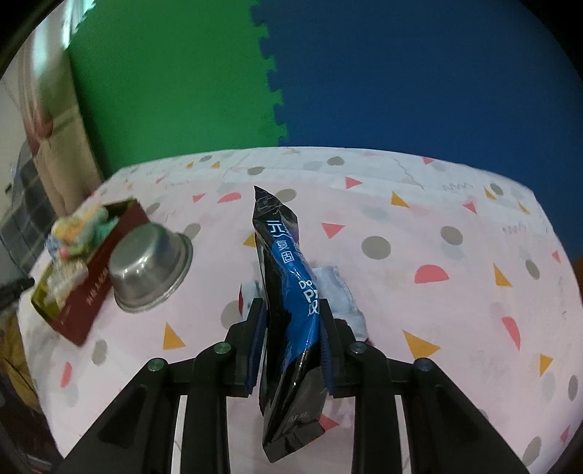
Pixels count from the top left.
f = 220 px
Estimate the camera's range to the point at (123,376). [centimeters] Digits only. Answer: 14.4
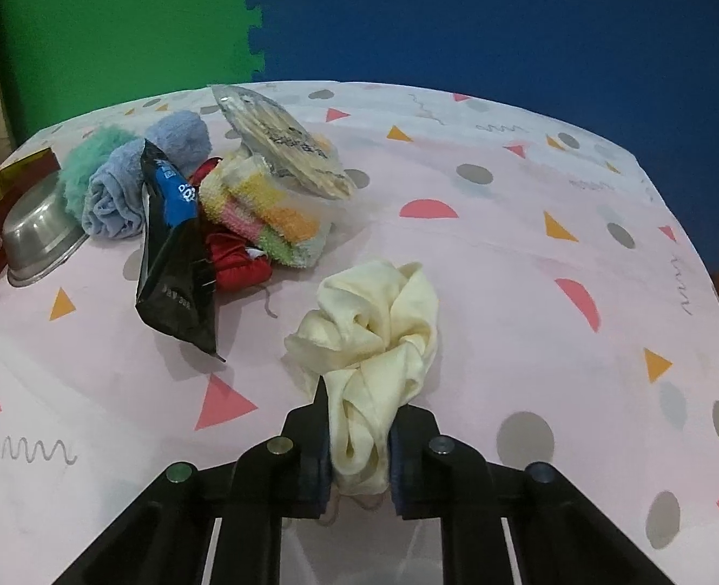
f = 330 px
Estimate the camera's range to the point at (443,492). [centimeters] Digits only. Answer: 6.5
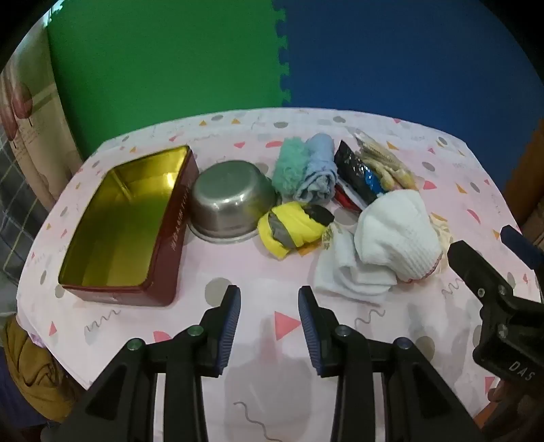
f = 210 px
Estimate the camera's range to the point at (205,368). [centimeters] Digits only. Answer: 6.3
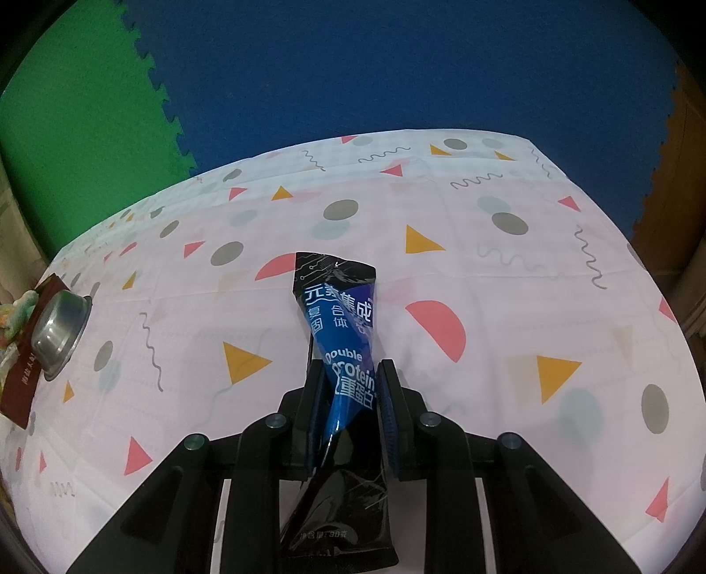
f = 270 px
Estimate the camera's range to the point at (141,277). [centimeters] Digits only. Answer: 21.9
